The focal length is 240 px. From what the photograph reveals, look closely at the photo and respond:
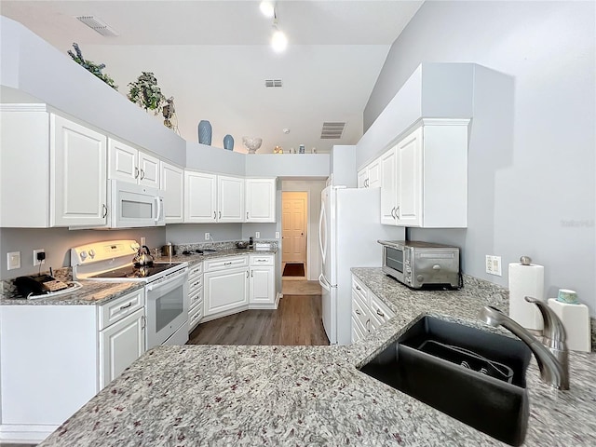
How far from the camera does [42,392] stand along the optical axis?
1.54 meters

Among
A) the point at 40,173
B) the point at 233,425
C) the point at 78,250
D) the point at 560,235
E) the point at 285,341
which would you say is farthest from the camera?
the point at 285,341

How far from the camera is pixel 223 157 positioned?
378cm

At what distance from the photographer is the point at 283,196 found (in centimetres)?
721

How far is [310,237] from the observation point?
580 centimetres

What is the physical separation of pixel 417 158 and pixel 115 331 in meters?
2.43

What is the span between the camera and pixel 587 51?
3.35 ft

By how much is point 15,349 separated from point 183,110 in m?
3.69

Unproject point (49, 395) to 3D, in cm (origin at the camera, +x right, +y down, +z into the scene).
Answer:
(-157, 109, 155)

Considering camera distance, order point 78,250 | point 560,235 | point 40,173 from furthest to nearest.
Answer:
point 78,250, point 40,173, point 560,235

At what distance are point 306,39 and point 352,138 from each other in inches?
101

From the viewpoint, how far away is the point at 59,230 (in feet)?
6.34

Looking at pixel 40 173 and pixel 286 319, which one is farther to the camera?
pixel 286 319

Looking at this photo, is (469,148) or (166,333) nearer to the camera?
(469,148)

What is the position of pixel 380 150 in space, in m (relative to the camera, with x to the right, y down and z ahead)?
(0.84, -0.74, 2.48)

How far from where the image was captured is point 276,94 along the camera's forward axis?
3836 millimetres

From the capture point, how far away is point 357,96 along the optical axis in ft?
13.0

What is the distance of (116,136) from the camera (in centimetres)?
213

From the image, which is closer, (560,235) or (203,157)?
(560,235)

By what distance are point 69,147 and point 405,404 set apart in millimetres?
2352

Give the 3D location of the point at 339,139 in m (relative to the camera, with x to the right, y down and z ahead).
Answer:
(0.88, -1.80, 5.21)

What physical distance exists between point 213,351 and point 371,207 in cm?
209

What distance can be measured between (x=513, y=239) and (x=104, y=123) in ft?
9.79
